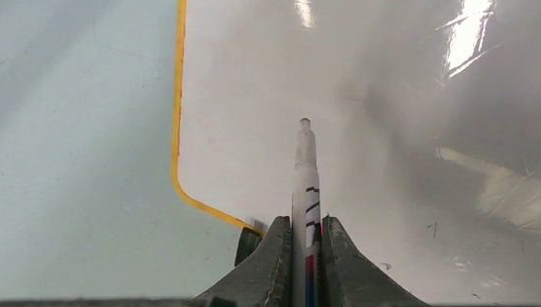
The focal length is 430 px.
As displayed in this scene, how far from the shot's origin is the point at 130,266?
0.328 metres

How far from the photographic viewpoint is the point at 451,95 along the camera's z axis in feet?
0.674

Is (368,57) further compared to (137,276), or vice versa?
(137,276)

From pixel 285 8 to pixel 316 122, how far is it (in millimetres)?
65

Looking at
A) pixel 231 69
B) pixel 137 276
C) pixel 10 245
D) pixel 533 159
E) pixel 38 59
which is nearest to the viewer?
pixel 533 159

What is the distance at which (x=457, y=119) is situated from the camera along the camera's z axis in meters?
0.207

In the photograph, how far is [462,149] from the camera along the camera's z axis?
0.686 ft

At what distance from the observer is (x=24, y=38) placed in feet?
1.644

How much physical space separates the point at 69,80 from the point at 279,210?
0.949 ft

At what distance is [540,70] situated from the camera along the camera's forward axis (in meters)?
0.183

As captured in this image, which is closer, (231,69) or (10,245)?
(231,69)

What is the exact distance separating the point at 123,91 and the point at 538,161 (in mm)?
361

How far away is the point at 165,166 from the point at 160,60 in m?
0.124

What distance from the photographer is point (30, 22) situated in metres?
0.514

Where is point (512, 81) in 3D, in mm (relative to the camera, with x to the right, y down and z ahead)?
(113, -34, 190)

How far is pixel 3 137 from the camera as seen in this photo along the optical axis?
430 millimetres

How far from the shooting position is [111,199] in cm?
36.4

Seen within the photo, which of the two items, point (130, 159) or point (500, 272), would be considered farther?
point (130, 159)

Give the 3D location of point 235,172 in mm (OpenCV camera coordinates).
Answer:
(-22, 13, 289)

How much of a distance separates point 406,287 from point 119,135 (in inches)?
11.12

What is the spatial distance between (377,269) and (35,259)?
13.29 inches

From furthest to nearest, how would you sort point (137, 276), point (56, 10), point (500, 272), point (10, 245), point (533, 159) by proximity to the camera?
point (56, 10)
point (10, 245)
point (137, 276)
point (500, 272)
point (533, 159)

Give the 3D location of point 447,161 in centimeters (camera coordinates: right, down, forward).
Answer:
(9.3, 0.4, 21.5)
